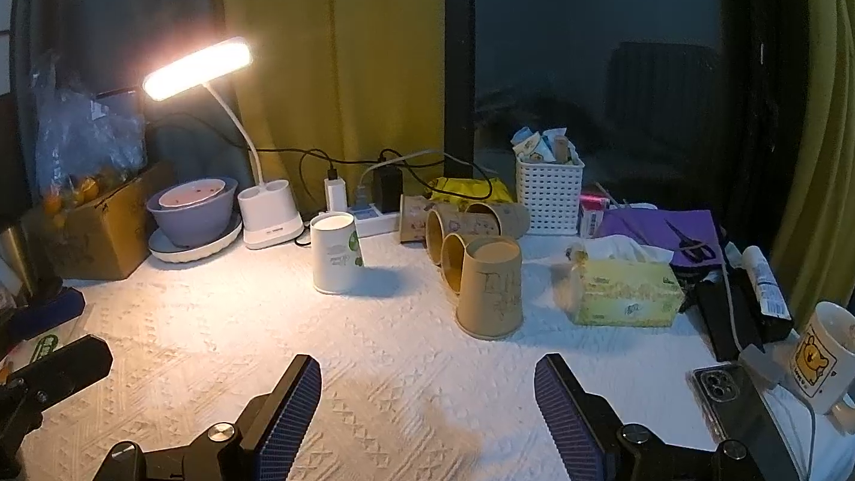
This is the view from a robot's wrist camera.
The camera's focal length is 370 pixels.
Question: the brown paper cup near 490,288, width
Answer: 6.0 cm

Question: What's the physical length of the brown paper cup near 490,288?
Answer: 10.3 cm

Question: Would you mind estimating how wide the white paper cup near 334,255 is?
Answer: 5.9 cm

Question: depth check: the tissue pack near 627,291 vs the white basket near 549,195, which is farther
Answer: the white basket

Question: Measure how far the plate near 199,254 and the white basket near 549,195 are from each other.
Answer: 54.5 cm

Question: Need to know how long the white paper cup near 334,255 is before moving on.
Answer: 10.1 cm

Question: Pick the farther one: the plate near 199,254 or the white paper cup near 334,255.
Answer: the plate

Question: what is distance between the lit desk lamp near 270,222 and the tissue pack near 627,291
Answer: 53.3 cm

